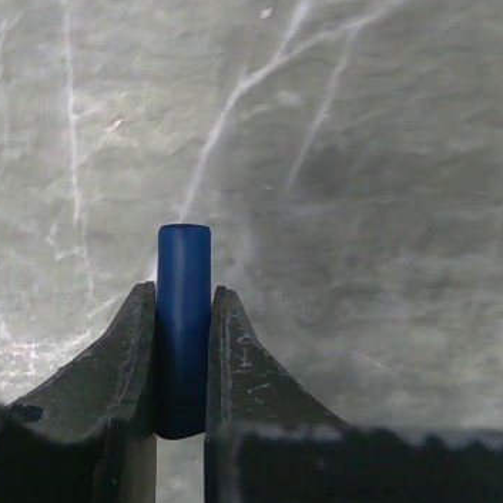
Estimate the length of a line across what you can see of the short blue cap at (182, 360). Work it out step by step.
Actual size ~ 4.1 cm
Endpoints: (181, 438), (184, 224)
Size in pixels = sqrt((184 - 181)**2 + (438 - 224)**2) = 214 px
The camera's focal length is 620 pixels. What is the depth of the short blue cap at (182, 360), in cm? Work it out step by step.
Distance = focal length * actual size / size in pixels = 620 * 4.1 / 214 = 11.9 cm
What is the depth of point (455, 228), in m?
0.213
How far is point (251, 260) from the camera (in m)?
0.213
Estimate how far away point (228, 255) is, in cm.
21.3
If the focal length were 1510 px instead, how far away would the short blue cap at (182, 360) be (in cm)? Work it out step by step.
Distance = focal length * actual size / size in pixels = 1510 * 4.1 / 214 = 28.9 cm
